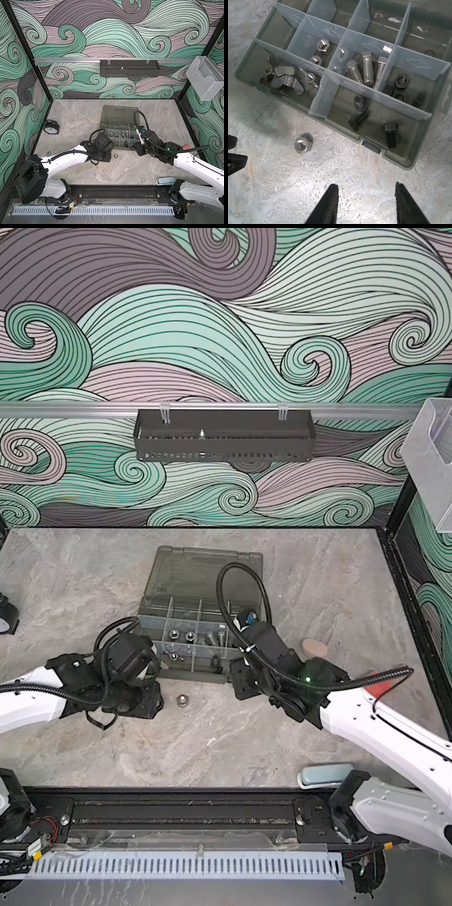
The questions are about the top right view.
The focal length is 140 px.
What distance separates point (394, 116) from point (446, 200)? Measure in centimetres. Round it.
=> 13 cm
Is point (251, 158) further away from the camera than point (354, 125)?
=> yes
What distance is point (394, 116) from the camera at? Measure in centimetres. Round it.
=> 22 cm
Is the distance from the camera to point (319, 64) smaller than the distance from the camera to point (446, 200)?
=> no
What's the distance from my viewpoint to point (378, 167)? Measure in centimetres. Round it.
=> 21 cm
Depth of point (363, 196) from the viewer? Measure in centimetres. Round it.
=> 21 cm
